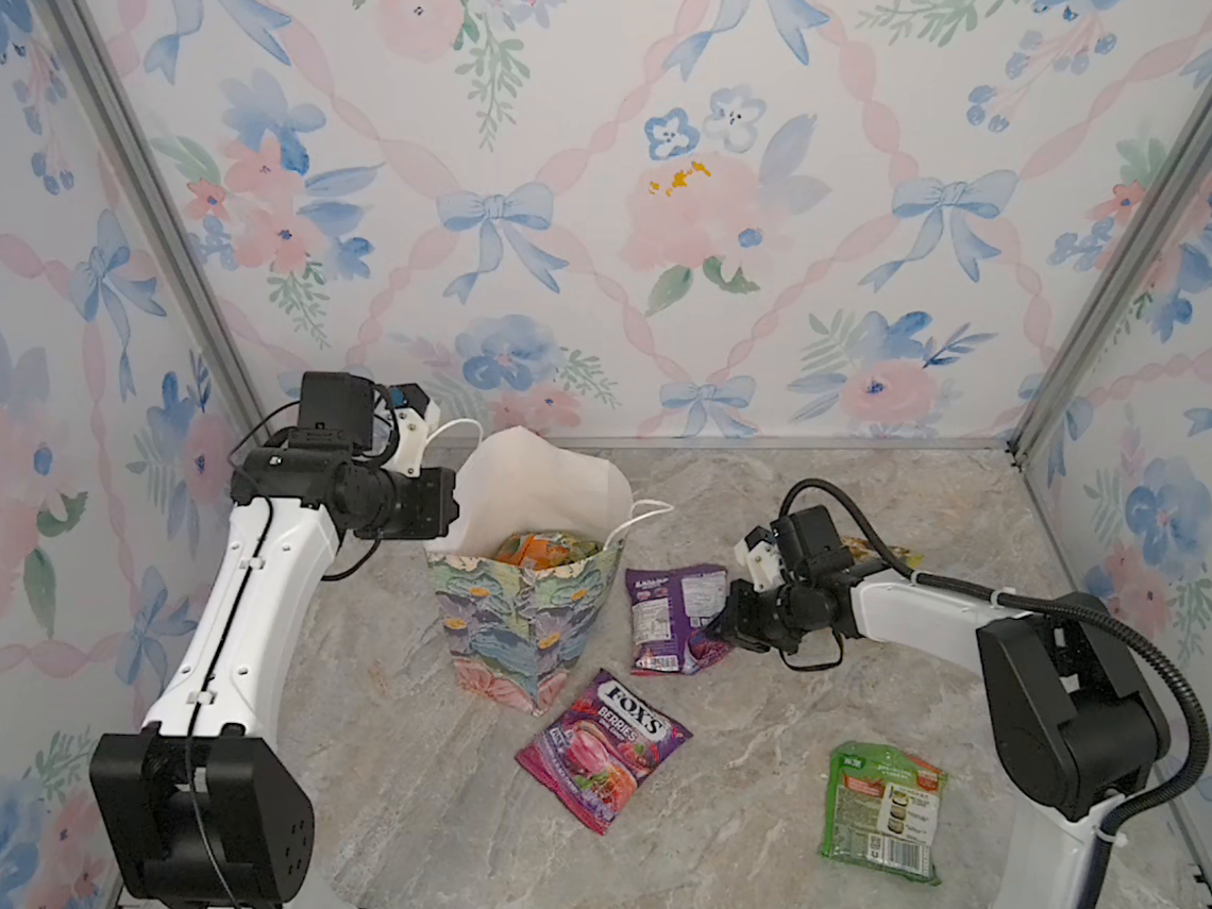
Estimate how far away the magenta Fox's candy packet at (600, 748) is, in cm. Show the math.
Edge pixels: (561, 715), (639, 782)
Real size ≈ 11.5 cm
Size in the image = sqrt((639 - 561)^2 + (782 - 715)^2) = 103 px
Focal length ≈ 790 px
Distance = focal length * real size / size in the image = 790 * 11.5 / 103 = 88.2 cm
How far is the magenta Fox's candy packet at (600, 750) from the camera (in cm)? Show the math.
Edge pixels: (554, 803), (646, 696)
Real size ≈ 16.0 cm
Size in the image = sqrt((646 - 554)^2 + (803 - 696)^2) = 141 px
Distance = focal length * real size / size in the image = 790 * 16.0 / 141 = 89.6 cm
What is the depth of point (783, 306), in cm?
108.8
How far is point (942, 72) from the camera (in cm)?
86.2
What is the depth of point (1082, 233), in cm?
100.4
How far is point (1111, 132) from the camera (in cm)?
90.2
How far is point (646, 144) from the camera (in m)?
0.922
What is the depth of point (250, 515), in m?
0.546
